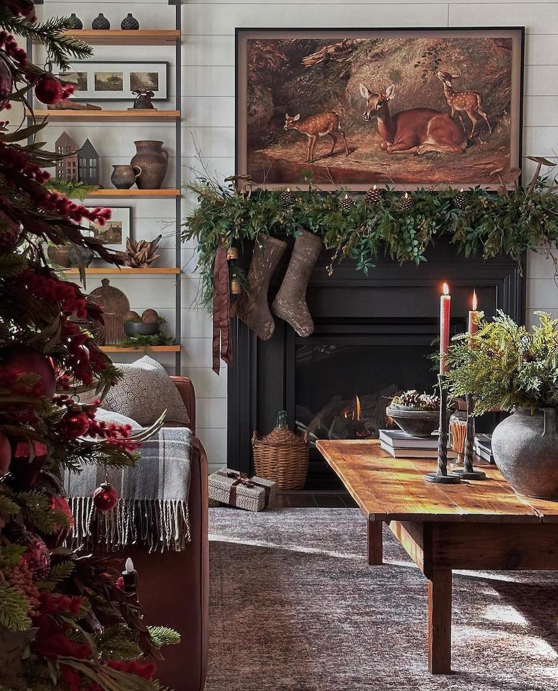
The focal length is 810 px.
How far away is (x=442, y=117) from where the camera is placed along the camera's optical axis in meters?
4.75

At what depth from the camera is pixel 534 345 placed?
2.12m

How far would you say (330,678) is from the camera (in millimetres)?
2074

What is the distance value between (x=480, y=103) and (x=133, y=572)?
14.0 ft

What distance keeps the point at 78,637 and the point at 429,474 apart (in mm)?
1746

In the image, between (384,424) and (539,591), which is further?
(384,424)

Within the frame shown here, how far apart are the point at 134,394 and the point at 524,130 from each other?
9.81 feet

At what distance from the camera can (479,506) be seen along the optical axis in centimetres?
205

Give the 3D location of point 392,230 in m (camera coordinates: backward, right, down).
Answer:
(-4.38, 0.61, -0.62)

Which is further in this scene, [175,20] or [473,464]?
[175,20]

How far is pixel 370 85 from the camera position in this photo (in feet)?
15.6

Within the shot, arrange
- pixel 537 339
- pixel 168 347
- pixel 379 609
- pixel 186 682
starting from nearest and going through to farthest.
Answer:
pixel 186 682
pixel 537 339
pixel 379 609
pixel 168 347

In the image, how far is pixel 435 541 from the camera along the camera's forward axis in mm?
2051

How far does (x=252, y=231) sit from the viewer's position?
439cm

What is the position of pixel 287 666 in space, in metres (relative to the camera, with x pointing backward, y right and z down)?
(-2.14, 0.02, 0.84)

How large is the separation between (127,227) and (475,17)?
93.5 inches

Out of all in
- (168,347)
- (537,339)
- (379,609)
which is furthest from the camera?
(168,347)

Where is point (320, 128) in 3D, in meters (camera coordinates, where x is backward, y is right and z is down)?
(-4.75, 0.24, -1.26)

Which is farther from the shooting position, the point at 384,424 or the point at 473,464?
the point at 384,424

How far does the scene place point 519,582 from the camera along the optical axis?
289cm

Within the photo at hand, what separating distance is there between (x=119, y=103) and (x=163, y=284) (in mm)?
1085

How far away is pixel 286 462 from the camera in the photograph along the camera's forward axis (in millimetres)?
4531

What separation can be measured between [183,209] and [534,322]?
2.18 metres
